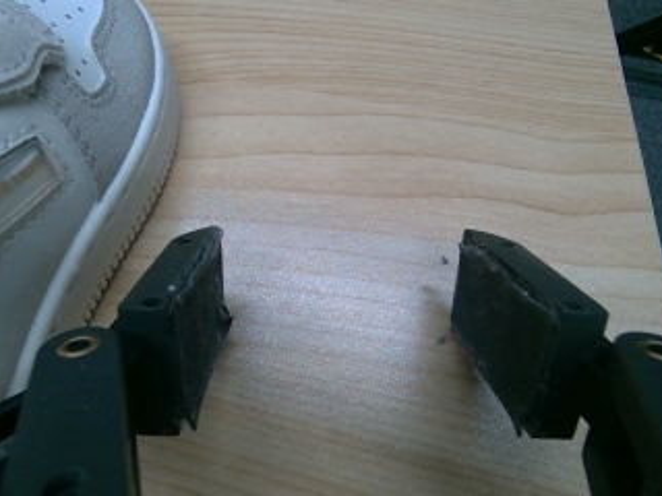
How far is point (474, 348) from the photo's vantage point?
3.42 inches

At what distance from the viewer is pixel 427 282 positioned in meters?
0.114

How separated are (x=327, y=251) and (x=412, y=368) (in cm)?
3.6

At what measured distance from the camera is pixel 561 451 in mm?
97

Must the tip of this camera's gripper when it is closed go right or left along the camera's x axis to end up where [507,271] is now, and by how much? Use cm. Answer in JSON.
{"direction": "right", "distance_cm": 2.8}

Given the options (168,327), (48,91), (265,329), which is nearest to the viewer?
(168,327)

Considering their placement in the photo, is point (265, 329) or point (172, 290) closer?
point (172, 290)

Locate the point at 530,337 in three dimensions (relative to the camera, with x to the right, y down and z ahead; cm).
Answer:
(3.0, 1.4, 7.1)

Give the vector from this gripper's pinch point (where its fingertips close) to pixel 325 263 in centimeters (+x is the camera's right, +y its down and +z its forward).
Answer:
(-0.3, -0.2, 0.2)

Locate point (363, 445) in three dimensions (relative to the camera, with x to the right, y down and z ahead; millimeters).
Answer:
(7, 42, 95)

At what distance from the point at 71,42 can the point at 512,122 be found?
12.3cm

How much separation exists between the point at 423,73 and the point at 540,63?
4.2cm

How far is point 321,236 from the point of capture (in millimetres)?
118

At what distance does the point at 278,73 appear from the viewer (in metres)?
0.148

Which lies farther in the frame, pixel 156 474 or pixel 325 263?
pixel 325 263

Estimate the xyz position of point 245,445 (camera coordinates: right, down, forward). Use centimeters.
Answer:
(-1.8, 4.1, 9.3)

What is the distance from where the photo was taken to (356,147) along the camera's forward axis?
13.4 centimetres

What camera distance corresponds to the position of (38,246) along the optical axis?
7.8cm

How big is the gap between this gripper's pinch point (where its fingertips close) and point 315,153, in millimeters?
40

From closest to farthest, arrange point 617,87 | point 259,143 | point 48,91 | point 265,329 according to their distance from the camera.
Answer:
1. point 48,91
2. point 265,329
3. point 259,143
4. point 617,87

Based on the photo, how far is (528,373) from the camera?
71 millimetres

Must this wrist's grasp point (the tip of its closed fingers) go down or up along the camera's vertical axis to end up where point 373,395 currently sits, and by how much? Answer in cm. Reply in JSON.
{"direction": "down", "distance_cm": 2.6}

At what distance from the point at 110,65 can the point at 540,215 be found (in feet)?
0.383

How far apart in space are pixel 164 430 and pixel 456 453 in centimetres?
6.1

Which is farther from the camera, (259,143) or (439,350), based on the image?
(259,143)

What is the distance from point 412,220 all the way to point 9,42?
9.7 centimetres

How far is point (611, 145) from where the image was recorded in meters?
0.140
